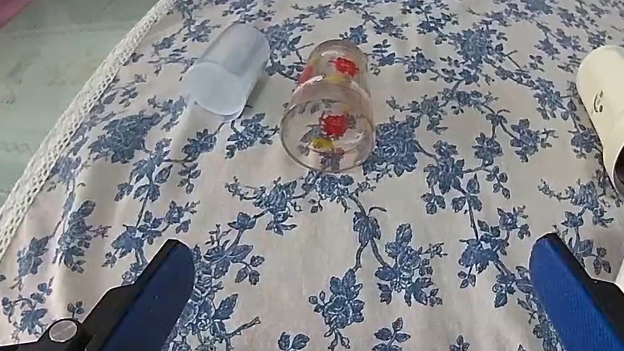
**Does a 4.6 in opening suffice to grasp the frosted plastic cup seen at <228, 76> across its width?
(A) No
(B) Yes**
(B)

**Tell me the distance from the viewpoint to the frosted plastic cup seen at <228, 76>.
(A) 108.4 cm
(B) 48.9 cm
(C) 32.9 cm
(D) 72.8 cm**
(C)

